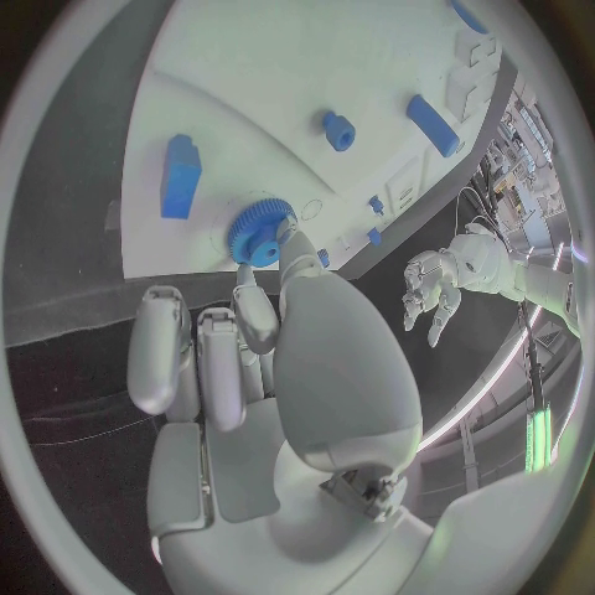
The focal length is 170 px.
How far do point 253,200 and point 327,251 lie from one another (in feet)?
0.589

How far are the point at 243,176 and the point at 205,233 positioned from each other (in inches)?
1.78

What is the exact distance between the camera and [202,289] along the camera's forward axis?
17.2 centimetres

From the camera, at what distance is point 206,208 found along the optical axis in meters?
0.093

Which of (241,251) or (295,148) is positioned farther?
(241,251)

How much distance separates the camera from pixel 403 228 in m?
0.415

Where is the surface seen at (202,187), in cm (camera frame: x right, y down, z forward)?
(-5.2, -5.1, 8.0)

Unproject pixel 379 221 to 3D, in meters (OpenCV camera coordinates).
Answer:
(0.160, -0.112, 0.269)

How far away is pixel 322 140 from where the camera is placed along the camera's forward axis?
0.077m

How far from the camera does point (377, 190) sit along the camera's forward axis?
0.177 meters

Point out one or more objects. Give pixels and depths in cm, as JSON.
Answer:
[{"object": "gear", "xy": [260, 234], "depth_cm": 12.2}]

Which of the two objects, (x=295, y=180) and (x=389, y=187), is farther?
(x=389, y=187)

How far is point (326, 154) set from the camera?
86 millimetres

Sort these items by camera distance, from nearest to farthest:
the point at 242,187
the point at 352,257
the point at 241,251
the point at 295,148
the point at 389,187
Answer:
the point at 295,148
the point at 242,187
the point at 241,251
the point at 389,187
the point at 352,257

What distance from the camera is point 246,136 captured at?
0.069 meters

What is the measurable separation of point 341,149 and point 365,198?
13.5 cm

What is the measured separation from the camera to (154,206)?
2.74 inches

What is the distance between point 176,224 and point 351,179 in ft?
0.436
